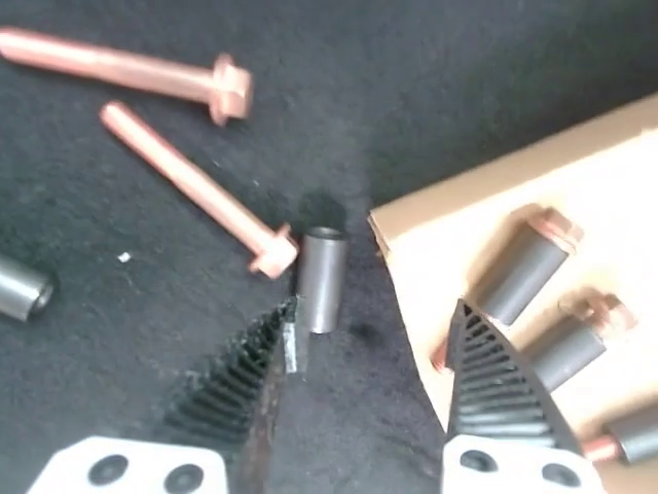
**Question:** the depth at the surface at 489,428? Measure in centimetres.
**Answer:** 8.3

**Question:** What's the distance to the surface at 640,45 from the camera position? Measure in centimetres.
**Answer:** 16.9

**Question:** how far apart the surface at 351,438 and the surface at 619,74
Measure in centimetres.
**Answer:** 18.0

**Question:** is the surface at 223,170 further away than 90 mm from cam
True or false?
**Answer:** True.

